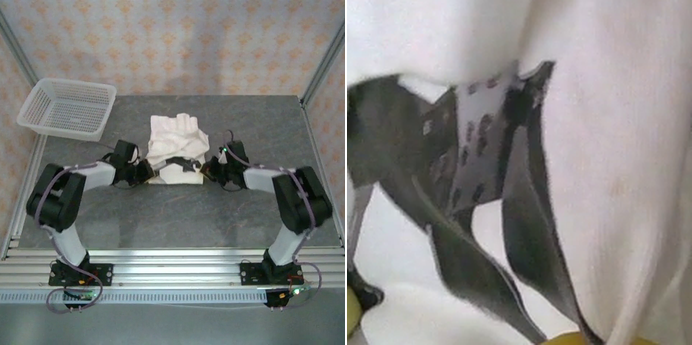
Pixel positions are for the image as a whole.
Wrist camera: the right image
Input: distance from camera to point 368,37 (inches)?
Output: 6.2 inches
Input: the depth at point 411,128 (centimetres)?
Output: 15.0 centimetres
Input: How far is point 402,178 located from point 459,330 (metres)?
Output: 0.044 metres
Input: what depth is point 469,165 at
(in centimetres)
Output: 12.6 centimetres
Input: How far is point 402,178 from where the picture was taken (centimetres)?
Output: 16.1 centimetres
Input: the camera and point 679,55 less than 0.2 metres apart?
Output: yes
